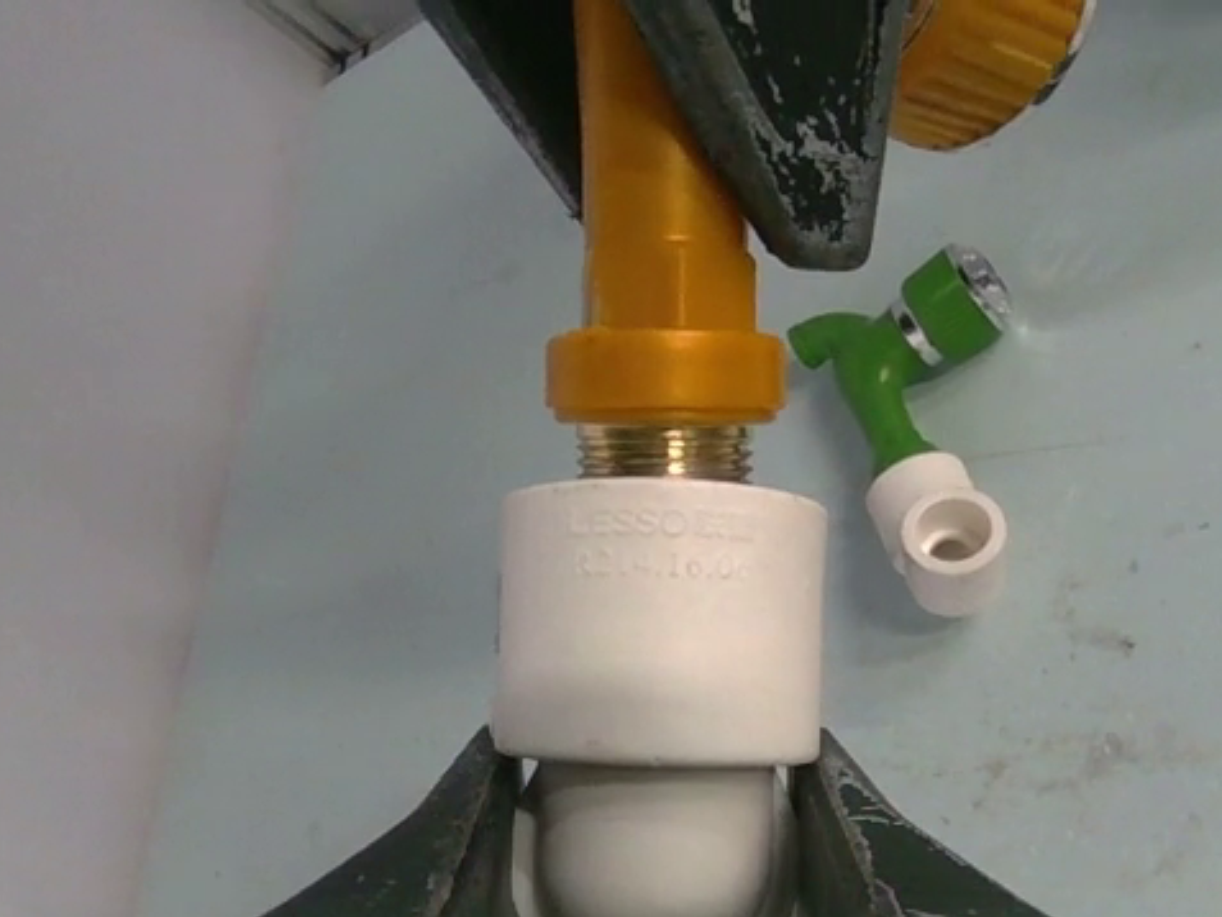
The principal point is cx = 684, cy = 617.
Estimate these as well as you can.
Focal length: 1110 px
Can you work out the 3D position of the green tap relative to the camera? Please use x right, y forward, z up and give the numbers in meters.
[0.078, 0.417, 0.102]
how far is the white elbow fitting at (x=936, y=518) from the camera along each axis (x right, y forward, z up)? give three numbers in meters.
[0.085, 0.370, 0.033]
